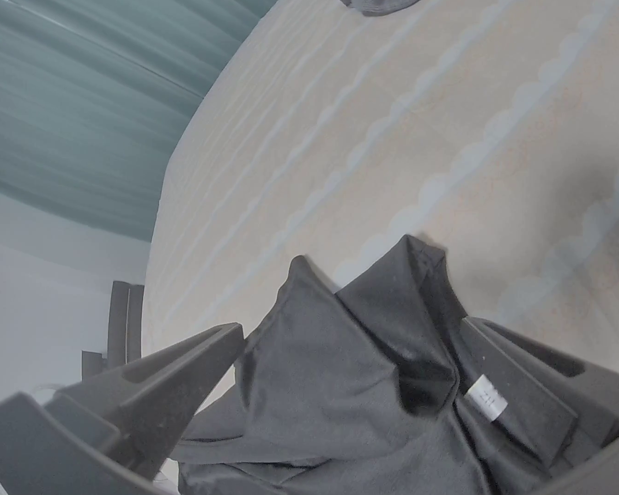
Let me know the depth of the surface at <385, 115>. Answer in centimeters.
16.9
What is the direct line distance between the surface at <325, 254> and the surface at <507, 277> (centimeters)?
12.8
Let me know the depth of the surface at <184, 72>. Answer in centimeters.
111.8
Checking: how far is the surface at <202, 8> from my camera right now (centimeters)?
82.9
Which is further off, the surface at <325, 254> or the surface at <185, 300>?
surface at <185, 300>
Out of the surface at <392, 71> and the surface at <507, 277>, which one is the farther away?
surface at <392, 71>
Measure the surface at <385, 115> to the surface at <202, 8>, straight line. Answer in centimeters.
144.5
